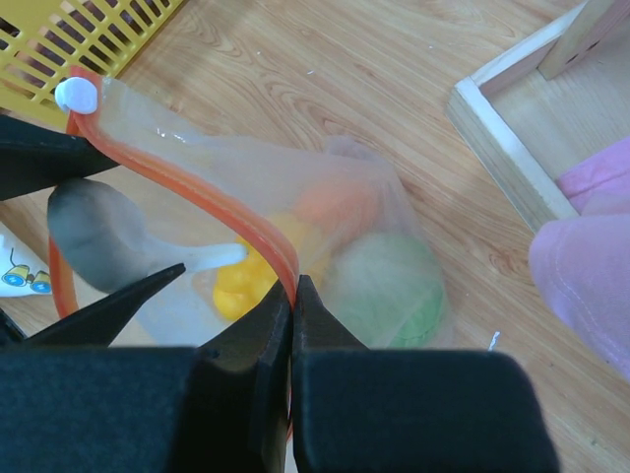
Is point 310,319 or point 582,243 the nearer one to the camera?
point 310,319

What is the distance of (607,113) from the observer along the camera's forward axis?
34.7 centimetres

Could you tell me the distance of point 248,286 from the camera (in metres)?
0.269

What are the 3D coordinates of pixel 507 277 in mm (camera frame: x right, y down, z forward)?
(176, 39, 344)

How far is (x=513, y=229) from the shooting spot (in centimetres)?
34.9

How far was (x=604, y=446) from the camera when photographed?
1.025 ft

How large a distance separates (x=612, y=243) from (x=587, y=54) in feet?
1.003

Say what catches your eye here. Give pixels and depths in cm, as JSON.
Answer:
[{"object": "zip-top bag", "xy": [379, 222], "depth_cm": 34.7}, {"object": "orange-red zipper", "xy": [197, 192], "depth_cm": 12.9}]

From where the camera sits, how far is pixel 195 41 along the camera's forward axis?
429mm

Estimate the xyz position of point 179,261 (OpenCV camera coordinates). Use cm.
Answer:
(-6.7, 1.4, 19.3)

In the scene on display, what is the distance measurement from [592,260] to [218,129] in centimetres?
35.7

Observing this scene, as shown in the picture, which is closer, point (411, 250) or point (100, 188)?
point (100, 188)

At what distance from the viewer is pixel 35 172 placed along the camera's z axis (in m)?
0.159

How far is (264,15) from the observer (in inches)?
16.60

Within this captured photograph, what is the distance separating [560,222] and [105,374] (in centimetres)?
20.3

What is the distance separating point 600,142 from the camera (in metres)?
0.344

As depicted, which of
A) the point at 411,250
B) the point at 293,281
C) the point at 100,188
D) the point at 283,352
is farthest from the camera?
the point at 411,250

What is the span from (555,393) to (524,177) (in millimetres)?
186
